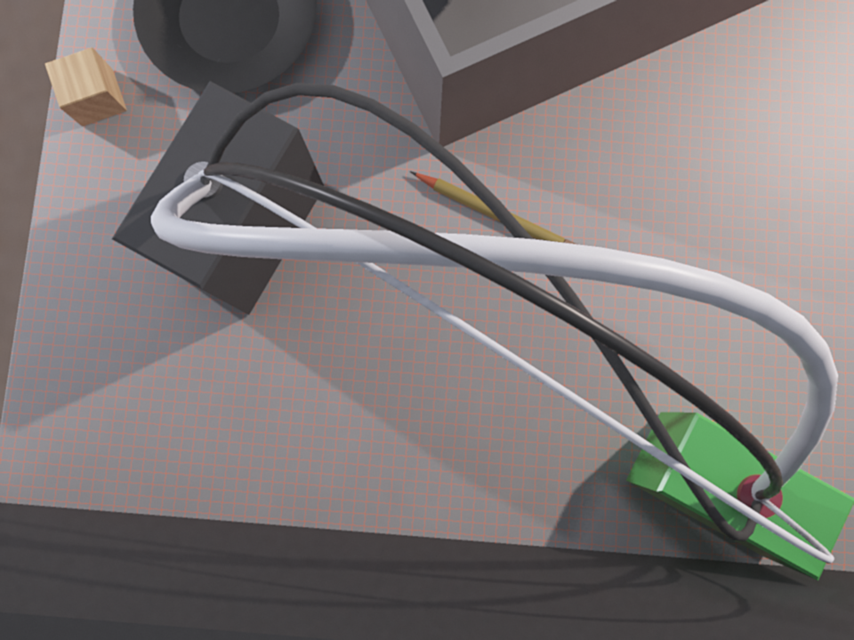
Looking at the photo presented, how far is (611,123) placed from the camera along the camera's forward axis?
21.86 inches

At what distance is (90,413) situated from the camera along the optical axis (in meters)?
0.526

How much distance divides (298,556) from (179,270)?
0.180m

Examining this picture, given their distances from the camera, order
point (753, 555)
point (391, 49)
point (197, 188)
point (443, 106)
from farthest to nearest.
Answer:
1. point (391, 49)
2. point (753, 555)
3. point (443, 106)
4. point (197, 188)

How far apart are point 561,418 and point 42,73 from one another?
0.910 metres

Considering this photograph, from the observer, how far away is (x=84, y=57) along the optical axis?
52.2 centimetres

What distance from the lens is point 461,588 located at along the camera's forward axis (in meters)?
0.374

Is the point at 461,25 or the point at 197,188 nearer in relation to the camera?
the point at 197,188

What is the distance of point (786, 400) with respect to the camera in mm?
529

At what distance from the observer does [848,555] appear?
516 millimetres

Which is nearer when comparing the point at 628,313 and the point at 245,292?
the point at 245,292

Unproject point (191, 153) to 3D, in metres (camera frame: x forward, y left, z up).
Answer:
(0.429, 0.140, 0.099)

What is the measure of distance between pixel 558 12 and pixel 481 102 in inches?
3.27

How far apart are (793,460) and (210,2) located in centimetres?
52.2

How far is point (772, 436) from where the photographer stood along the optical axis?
526 mm

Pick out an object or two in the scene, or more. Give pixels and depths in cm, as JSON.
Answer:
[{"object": "block", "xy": [85, 87], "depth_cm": 51.9}]

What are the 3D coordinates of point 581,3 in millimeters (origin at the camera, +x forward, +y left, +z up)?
(439, -94, 194)

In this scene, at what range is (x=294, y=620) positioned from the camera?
0.296 metres
